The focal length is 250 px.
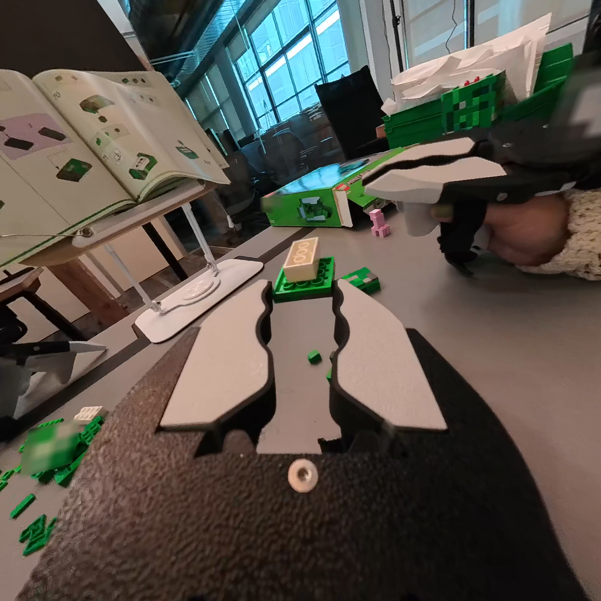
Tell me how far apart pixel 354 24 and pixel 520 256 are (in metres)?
4.732

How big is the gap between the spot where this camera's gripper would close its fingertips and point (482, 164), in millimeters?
163

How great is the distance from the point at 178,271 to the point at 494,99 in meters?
1.536

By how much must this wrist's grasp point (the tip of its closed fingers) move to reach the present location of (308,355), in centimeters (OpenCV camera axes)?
(0.7, 6.0, 9.0)

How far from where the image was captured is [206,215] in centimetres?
379.4

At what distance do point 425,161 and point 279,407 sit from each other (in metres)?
0.233

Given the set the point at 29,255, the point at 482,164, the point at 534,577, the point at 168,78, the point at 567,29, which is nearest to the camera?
the point at 534,577

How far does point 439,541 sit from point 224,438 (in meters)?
0.048

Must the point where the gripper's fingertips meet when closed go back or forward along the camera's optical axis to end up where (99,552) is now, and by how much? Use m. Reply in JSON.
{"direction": "back", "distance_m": 0.104}

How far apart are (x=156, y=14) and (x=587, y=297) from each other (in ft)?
18.671

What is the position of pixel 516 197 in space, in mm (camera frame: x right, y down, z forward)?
(146, -70, 171)

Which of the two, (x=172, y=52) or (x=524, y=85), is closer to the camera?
(x=524, y=85)

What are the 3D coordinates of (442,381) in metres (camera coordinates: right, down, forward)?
(0.042, 0.024, 0.074)

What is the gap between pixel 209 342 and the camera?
0.086 m

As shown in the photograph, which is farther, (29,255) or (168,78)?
(168,78)

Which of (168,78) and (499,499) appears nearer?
(499,499)

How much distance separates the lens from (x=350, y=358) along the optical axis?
0.265 ft

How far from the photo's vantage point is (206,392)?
0.069 m

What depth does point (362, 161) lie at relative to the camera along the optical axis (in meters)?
0.558

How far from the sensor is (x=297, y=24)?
13.338 ft

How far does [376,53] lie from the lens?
11.002 feet

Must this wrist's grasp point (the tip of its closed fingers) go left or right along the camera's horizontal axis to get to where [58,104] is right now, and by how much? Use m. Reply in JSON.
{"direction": "left", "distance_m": 0.304}

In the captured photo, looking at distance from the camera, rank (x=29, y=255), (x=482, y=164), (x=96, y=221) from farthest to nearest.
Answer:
(x=96, y=221) > (x=29, y=255) > (x=482, y=164)

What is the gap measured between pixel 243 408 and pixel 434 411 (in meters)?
0.050

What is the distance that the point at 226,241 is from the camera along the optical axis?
3.462 m

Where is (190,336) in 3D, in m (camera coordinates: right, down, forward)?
(-0.039, 0.013, 0.089)

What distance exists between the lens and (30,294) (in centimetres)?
139.2
